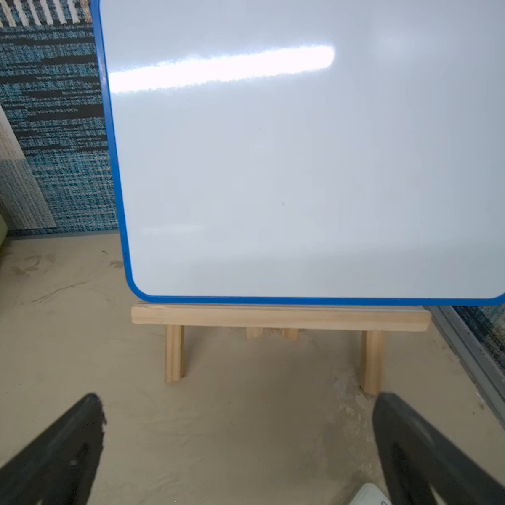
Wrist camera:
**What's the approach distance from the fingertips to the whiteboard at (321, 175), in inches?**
I'd say 5.4 in.

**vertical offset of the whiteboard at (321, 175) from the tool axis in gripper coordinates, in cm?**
Move 4.3 cm up.

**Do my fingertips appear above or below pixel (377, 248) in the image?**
In the image, the fingertips are below pixel (377, 248).

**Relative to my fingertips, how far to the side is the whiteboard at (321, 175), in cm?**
5.5 cm right, approximately.

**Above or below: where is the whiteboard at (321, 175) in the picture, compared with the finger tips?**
In the picture, the whiteboard at (321, 175) is above the finger tips.

